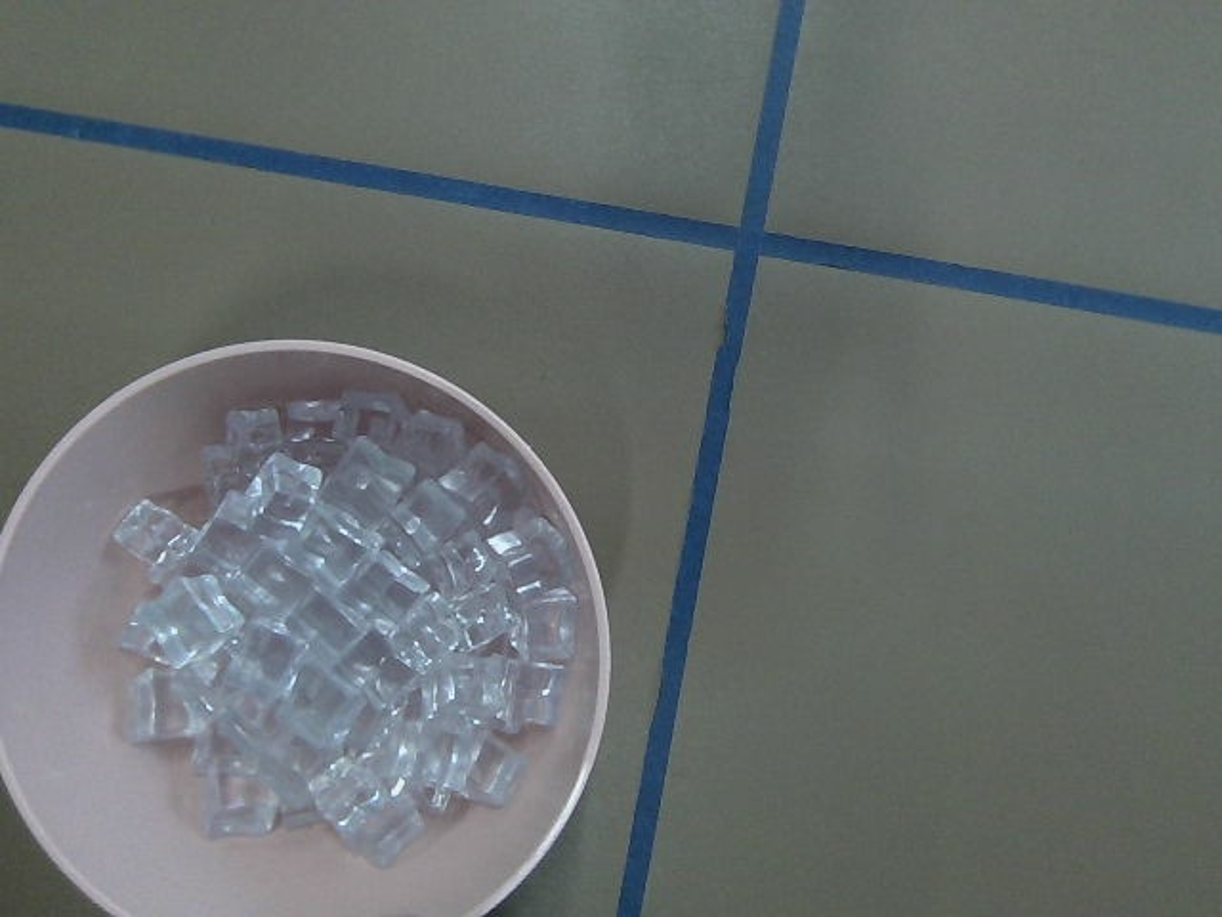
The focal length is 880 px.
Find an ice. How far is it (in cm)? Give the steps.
Location: (167, 711)
Edges: (128, 705), (205, 705)
Size in pixels = 205 - 128 = 77 px
Physical size ≈ 2.8 cm
Distance = focal length · physical size / size in pixels = 880 · 2.8 / 77 = 32.0 cm
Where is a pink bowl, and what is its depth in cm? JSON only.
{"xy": [111, 807], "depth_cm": 30.9}
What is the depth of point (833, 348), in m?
0.372
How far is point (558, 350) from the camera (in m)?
0.374
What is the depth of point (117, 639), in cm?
33.1
